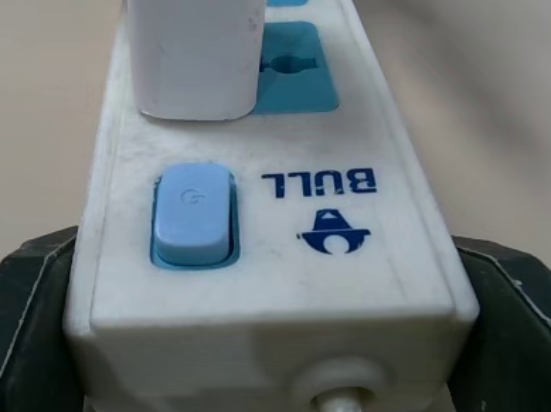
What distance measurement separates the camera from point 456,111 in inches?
6.18

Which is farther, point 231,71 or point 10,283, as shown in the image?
point 231,71

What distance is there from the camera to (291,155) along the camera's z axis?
93 millimetres

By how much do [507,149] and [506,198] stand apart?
0.02 m

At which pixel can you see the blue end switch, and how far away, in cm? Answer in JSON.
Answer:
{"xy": [190, 217], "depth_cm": 7.7}

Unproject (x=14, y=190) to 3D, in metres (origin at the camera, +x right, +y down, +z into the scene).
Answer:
(-0.060, -0.004, 0.122)

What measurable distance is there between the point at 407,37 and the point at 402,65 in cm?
1.6

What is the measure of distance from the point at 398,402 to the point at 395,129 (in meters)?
0.04

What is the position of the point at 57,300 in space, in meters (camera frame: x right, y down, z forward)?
(-0.029, 0.013, 0.071)

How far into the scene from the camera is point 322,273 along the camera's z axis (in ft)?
0.25

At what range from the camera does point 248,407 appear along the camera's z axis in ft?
0.27

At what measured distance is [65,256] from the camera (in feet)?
0.26

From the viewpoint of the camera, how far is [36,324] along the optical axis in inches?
2.52

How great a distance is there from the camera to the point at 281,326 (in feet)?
0.23

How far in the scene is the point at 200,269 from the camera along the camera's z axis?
76mm

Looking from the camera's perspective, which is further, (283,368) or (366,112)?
(366,112)
